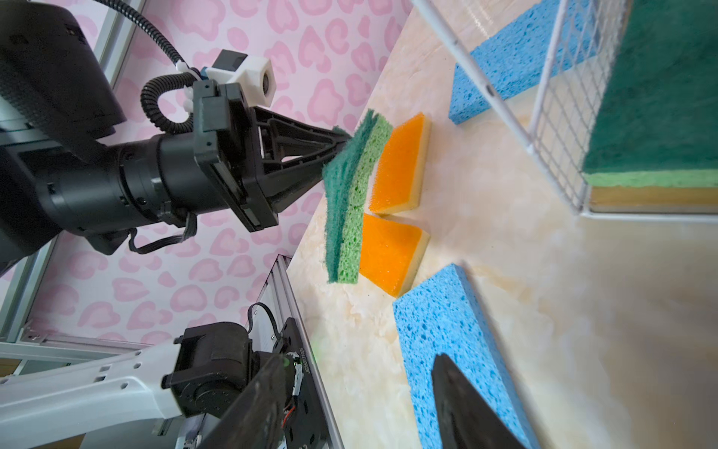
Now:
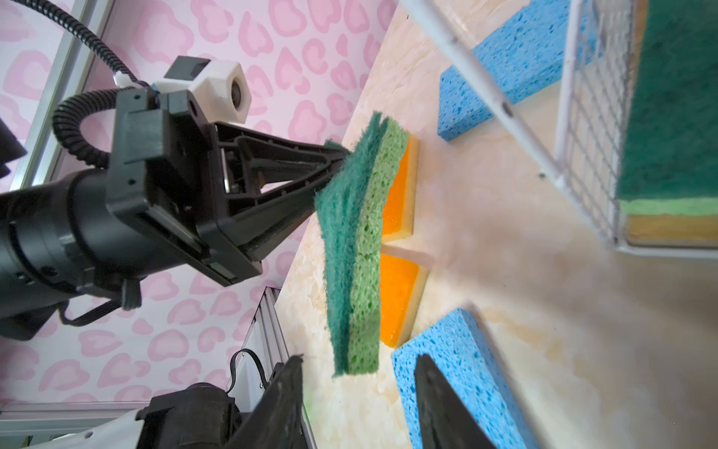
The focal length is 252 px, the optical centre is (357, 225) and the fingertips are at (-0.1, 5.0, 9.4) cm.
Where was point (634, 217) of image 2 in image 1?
[595, 189]
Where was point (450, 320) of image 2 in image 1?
[445, 273]
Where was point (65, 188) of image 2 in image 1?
[154, 145]
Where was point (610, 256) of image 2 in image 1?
[576, 221]
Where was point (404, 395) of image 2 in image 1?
[401, 333]
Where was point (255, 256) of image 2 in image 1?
[276, 208]
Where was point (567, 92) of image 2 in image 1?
[543, 84]
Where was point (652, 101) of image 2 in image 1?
[618, 95]
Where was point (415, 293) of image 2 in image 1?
[417, 253]
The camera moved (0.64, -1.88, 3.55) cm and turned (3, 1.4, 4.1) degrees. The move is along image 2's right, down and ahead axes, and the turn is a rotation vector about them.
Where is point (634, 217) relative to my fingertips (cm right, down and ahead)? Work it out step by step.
In image 1: (595, 189)
Lens distortion: small
Without the rotation = (595, 189) rotated by (-3, -1.4, -4.1) degrees = (579, 187)
Disparity in x = 579 - 634 = -55 px
Pixels from centre = 579 - 357 = 222 px
Depth = (focal length · move right - pixels from centre · move ahead) / disparity = (252 · 0.64 - 222 · 3.55) / (-55) = (161.28 - 788.1) / (-55) = -626.82 / (-55) = 11.4 cm
Right of the camera = (x - centre x) · depth / focal length = (634 - 357) · 11.4 / 252 = 12.5 cm
Down from the camera = (y - centre y) · depth / focal length = (217 - 225) · 11.4 / 252 = -0.4 cm
From the fingertips = (right, down, depth) - fingertips = (12.5, -0.4, 11.4) - (-0.1, 5.0, 9.4) = (12.6, -5.4, 2.0) cm
Would closing now pinch that exact spot? no
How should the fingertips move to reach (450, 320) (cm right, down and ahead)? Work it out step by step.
In image 1: (445, 273)
Lens distortion: small
Without the rotation = (445, 273) rotated by (-3, -1.4, -4.1) degrees = (443, 280)
Disparity in y = 280 - 320 = -40 px
Pixels from centre = 280 - 225 = 55 px
Depth = (focal length · move down - pixels from centre · move ahead) / disparity = (252 · (-1.88) - 55 · 3.55) / (-40) = (-473.76 - 195.25) / (-40) = -669.01 / (-40) = 16.7 cm
Right of the camera ≈ 6.2 cm
Down from the camera ≈ 5.9 cm
From the fingertips = (right, down, depth) - fingertips = (6.2, 5.9, 16.7) - (-0.1, 5.0, 9.4) = (6.3, 0.9, 7.3) cm
Would closing now pinch that exact spot? no
